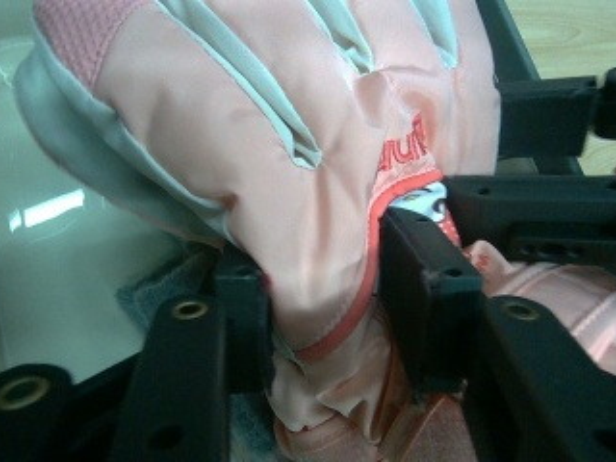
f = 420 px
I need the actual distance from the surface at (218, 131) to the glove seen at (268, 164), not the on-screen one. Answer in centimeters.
I'd say 1.0 cm.
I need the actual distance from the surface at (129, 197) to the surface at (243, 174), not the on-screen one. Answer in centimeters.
I'd say 2.7 cm.
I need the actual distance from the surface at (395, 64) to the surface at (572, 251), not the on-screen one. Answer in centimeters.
I'd say 5.6 cm.
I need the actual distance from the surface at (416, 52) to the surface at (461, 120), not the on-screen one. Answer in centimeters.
I'd say 2.1 cm.
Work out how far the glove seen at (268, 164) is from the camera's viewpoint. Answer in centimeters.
Maybe 7.5 cm.
